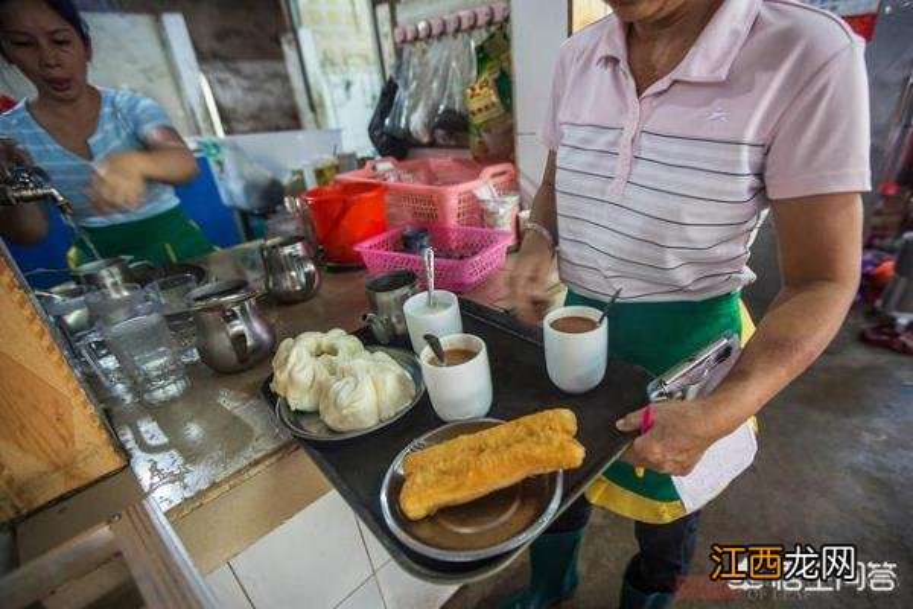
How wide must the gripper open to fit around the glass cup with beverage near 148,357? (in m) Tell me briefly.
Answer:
Approximately 0.080 m.
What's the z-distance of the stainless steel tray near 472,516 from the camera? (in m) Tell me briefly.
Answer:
Close to 0.512 m.
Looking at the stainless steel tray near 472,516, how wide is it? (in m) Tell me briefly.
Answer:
Something like 0.169 m.
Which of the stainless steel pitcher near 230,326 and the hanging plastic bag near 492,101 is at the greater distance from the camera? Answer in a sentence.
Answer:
It's the hanging plastic bag.
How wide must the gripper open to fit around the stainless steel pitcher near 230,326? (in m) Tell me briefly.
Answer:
About 0.130 m, judging by the image.
